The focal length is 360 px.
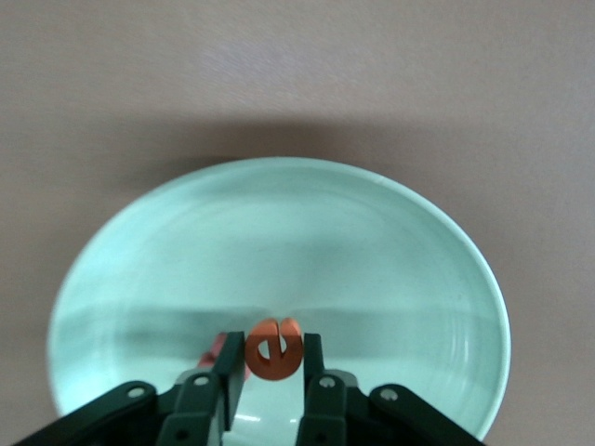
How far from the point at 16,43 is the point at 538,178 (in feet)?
0.742

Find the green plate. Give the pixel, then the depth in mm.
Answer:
(372,242), 161 mm

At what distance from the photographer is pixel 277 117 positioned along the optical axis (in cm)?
15.1

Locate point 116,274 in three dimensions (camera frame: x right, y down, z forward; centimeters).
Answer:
(-7.8, 2.1, 15.3)

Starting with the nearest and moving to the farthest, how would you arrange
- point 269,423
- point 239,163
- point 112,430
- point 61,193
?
1. point 112,430
2. point 239,163
3. point 61,193
4. point 269,423

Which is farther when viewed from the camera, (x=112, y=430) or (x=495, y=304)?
(x=495, y=304)

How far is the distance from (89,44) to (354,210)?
0.414 feet

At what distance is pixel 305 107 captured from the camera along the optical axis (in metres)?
0.150

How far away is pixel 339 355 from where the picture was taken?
0.179 m

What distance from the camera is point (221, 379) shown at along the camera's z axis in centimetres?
12.3

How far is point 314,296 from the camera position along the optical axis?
0.170m

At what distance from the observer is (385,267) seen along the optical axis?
0.540 ft

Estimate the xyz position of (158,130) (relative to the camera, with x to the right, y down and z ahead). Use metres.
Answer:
(-0.060, -0.040, 0.151)

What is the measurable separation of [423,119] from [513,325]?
116 millimetres

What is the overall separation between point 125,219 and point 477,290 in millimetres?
147

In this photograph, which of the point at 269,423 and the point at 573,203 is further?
the point at 269,423

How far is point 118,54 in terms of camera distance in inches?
5.62

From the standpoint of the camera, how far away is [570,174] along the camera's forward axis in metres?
0.161
